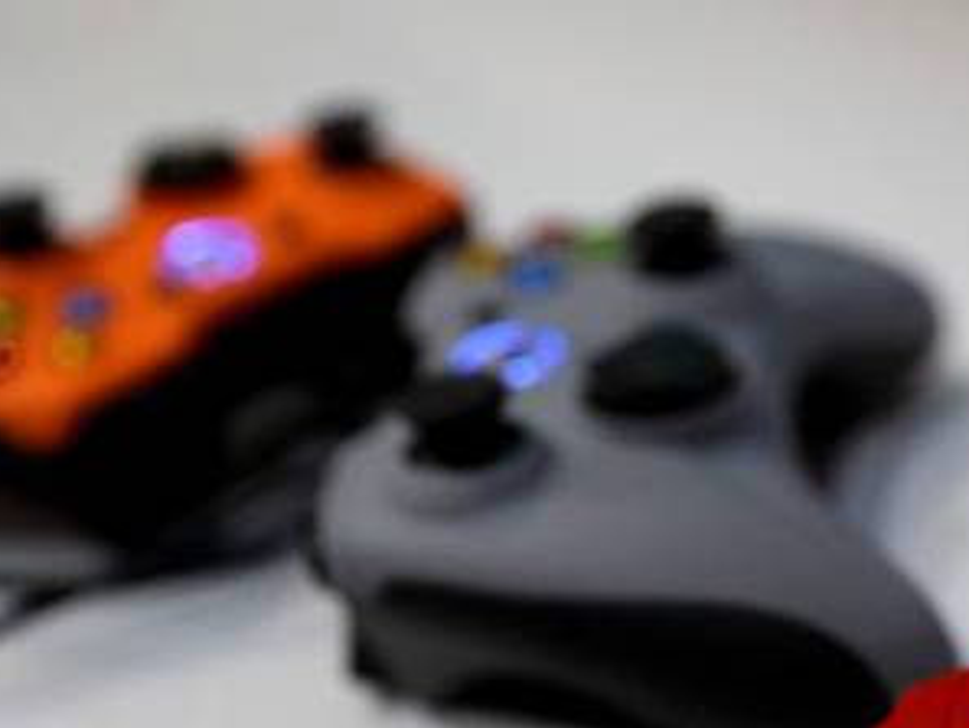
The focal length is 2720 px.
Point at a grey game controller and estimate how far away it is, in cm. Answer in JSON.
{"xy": [641, 491], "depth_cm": 44.3}
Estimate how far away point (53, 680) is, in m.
0.490
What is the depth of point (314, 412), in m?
0.528
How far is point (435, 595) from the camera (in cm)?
44.1
